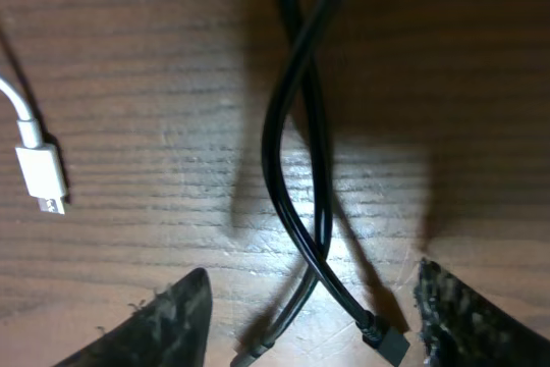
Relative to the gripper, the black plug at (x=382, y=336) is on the right.
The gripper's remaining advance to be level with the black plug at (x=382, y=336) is 1cm.
